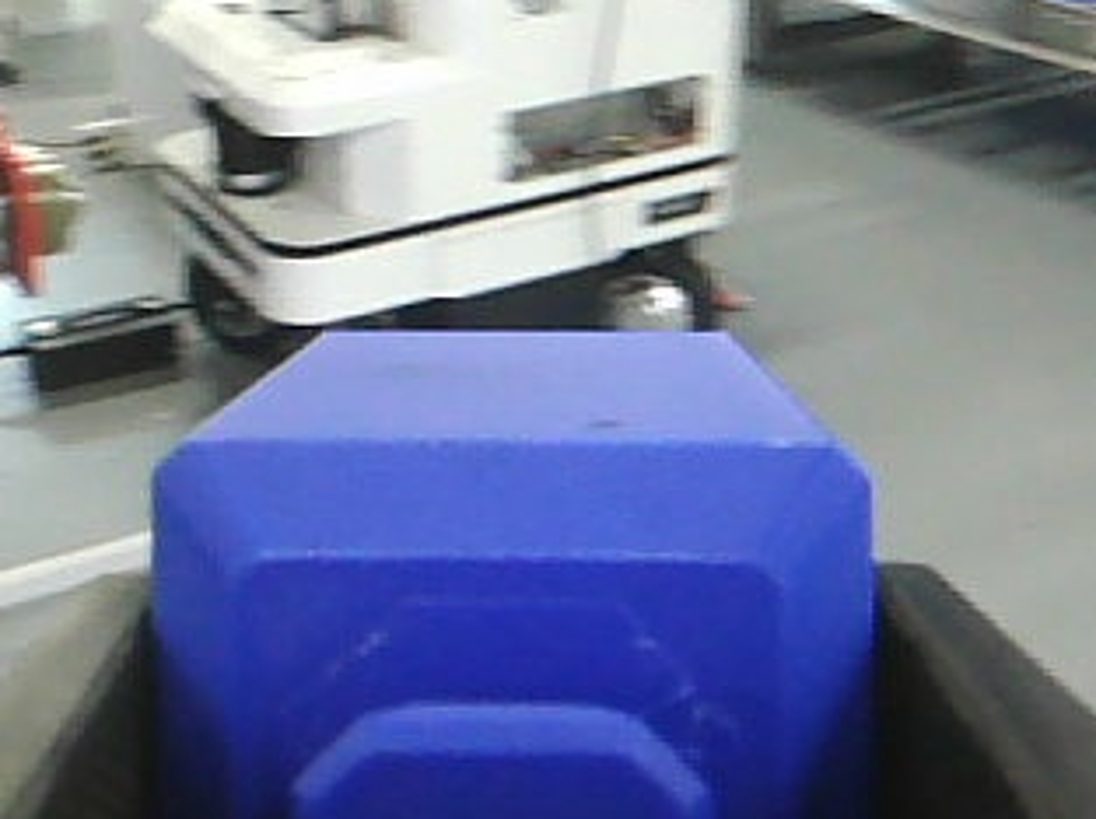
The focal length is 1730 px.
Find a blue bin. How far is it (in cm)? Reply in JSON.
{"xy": [516, 621], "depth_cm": 9.9}
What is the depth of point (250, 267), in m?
2.260
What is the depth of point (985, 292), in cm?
248.3
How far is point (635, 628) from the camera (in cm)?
10.7
